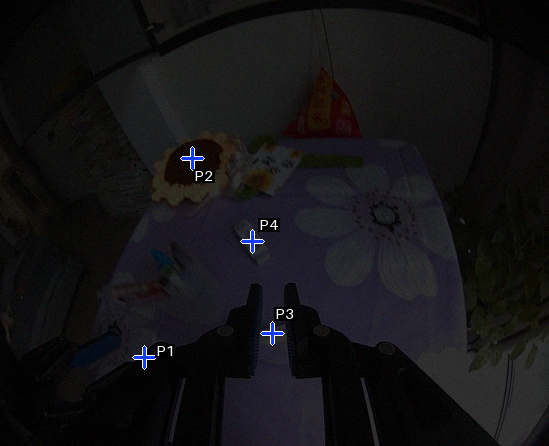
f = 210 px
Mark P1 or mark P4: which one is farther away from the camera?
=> mark P4
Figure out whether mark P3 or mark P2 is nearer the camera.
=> mark P3
